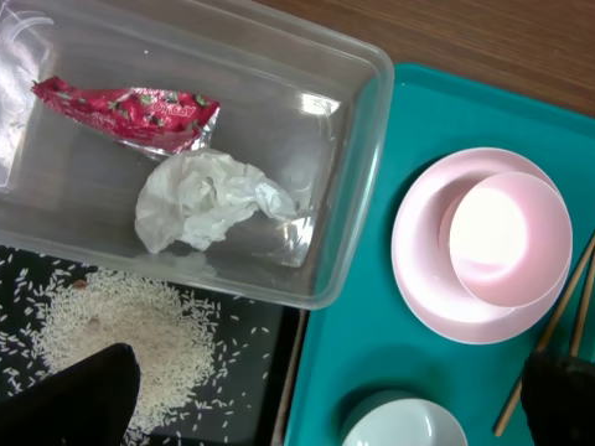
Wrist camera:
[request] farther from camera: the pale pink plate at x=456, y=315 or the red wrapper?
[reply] the pale pink plate
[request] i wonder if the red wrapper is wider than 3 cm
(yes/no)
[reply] yes
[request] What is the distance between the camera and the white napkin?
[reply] 30.9 cm
